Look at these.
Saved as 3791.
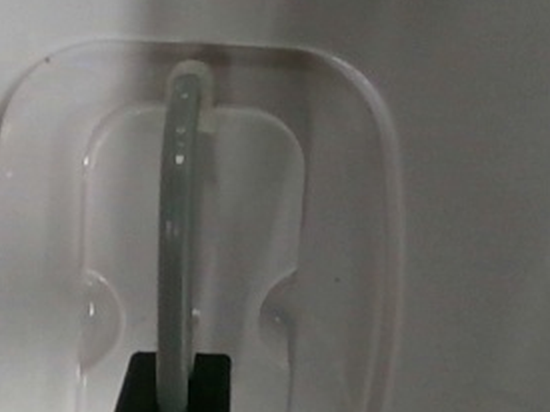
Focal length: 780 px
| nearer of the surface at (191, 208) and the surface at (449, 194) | surface at (191, 208) |
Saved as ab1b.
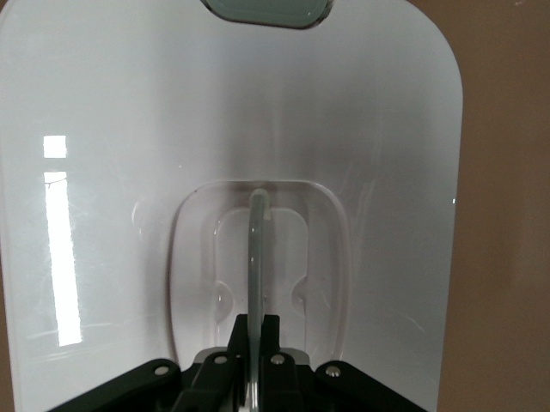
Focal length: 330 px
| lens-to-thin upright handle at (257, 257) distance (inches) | 7.3 |
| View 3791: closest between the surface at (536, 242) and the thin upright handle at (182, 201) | thin upright handle at (182, 201) |
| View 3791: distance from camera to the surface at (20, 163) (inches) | 7.6 |
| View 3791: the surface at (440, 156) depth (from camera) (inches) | 8.6 |
